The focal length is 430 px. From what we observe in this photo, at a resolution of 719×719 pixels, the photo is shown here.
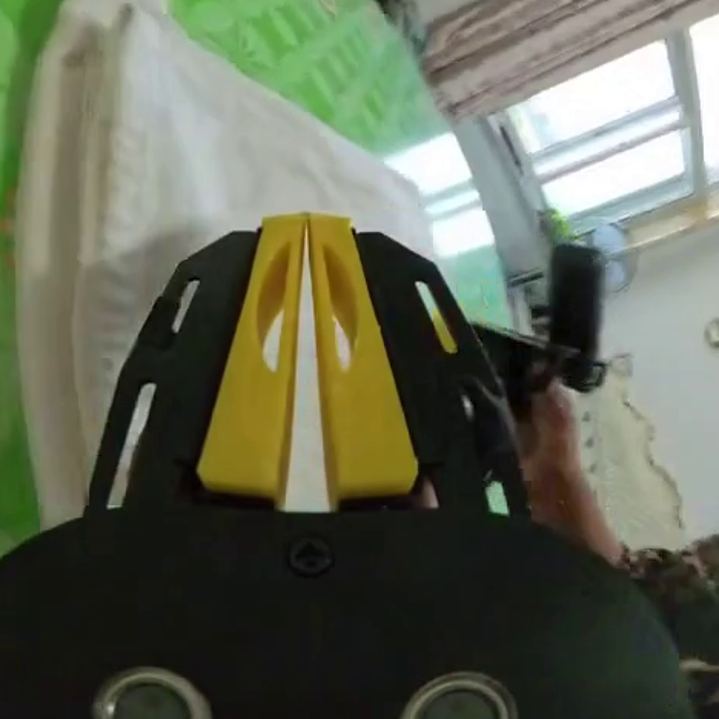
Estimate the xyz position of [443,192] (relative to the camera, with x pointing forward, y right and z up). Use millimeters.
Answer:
(664, 143, 263)

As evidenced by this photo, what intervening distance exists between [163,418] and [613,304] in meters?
3.750

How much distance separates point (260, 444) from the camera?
72 mm

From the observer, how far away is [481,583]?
0.056 meters

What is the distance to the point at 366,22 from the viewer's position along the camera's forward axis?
0.559 metres

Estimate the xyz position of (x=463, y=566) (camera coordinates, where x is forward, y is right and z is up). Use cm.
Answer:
(5.7, 1.5, -2.9)

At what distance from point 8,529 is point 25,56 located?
19.4 centimetres

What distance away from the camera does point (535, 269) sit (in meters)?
2.993

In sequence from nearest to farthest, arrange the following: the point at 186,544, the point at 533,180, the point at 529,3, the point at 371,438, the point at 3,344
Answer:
the point at 186,544 → the point at 371,438 → the point at 3,344 → the point at 529,3 → the point at 533,180

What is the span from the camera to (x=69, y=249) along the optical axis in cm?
12.6

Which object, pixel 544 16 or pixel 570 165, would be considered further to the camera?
pixel 570 165

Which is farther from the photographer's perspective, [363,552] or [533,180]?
[533,180]

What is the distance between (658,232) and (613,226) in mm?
771

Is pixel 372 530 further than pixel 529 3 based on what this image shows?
No

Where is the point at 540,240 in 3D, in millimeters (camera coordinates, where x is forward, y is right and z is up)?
(2916, 1320, 778)

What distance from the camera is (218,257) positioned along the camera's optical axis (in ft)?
0.325

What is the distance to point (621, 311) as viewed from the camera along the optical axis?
3141mm

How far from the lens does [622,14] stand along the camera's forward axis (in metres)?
1.375

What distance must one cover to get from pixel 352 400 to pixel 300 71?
368mm

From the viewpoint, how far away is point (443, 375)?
84 millimetres

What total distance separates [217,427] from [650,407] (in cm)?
347.4

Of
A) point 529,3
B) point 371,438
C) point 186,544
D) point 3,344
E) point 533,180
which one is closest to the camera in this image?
point 186,544

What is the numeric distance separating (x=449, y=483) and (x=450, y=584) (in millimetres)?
19
